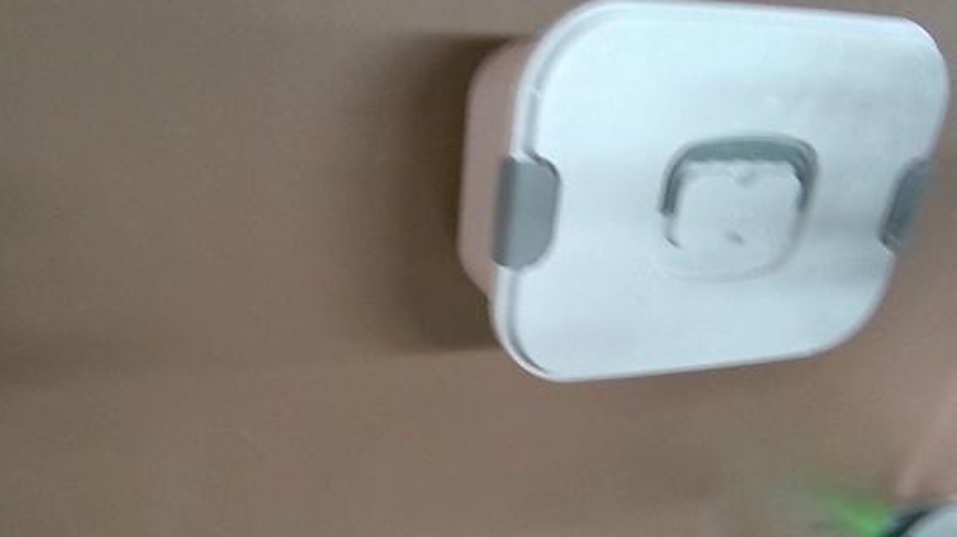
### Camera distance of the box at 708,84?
40.5 centimetres.

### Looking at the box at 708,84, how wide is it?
24.1 centimetres.

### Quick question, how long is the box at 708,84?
34.3 centimetres.

